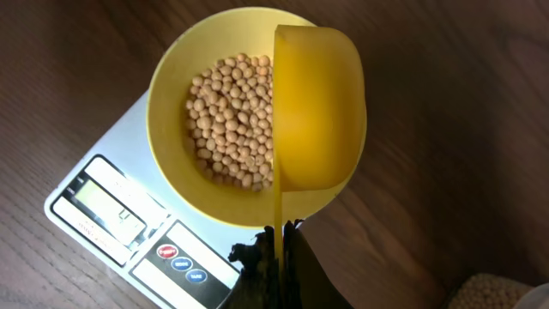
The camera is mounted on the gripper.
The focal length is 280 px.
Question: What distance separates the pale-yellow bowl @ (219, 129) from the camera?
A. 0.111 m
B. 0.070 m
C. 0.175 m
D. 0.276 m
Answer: C

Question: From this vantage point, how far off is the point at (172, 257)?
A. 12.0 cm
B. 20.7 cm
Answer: B

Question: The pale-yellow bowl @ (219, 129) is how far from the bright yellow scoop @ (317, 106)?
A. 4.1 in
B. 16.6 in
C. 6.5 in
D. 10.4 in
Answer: A

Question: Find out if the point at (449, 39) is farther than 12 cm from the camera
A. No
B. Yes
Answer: B

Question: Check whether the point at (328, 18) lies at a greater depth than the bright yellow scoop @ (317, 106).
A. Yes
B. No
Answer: A

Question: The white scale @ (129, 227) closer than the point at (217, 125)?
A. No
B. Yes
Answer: A

